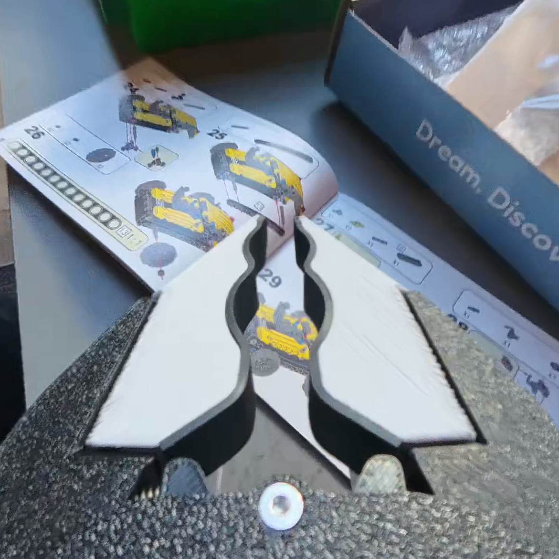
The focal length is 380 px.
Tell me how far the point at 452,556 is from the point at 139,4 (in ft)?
1.064

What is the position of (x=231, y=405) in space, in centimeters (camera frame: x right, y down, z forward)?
(-0.9, 2.2, 7.0)

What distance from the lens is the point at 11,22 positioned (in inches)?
11.49

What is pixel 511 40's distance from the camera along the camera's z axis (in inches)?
8.09

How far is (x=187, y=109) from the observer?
26.2cm

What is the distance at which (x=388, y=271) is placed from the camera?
213 millimetres

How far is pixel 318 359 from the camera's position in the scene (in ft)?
0.261

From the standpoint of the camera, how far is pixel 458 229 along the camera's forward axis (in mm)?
236

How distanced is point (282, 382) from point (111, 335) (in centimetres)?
11.2

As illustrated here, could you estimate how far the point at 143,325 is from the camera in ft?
0.287

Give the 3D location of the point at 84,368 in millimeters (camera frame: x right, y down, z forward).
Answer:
(-39, 17, 78)

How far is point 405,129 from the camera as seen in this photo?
230mm

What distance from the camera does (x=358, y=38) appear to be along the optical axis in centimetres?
22.5

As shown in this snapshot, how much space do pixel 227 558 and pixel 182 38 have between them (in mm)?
333

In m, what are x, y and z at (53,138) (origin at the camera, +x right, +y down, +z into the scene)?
(-0.142, -0.090, 0.240)
